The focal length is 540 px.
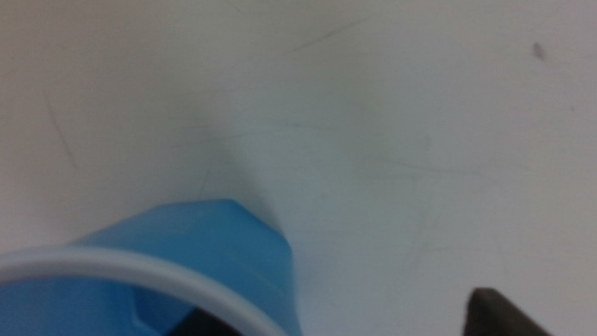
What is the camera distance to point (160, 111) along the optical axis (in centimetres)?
14.3

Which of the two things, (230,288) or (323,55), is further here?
(323,55)

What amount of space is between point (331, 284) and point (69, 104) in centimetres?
8.5

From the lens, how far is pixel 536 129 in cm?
14.0

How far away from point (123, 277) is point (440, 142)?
0.09m

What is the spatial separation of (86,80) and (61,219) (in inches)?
1.51

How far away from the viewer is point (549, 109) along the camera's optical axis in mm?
139

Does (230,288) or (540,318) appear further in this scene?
(540,318)

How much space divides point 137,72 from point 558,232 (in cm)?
12.0

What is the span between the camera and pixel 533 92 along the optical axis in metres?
0.14

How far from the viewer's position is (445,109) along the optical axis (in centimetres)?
14.0

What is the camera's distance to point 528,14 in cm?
13.5

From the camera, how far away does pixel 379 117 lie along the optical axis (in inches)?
5.55

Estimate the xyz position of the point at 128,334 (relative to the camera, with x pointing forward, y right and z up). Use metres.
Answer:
(0.145, -0.046, -0.045)

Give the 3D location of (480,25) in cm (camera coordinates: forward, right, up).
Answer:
(13.6, 4.6, 3.6)

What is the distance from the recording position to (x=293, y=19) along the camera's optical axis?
13.8 cm

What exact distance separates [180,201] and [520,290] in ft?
0.32

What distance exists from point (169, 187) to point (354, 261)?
5.4 centimetres

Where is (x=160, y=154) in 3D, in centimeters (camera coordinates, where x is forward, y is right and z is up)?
(14.5, -3.7, 0.4)

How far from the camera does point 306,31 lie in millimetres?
138
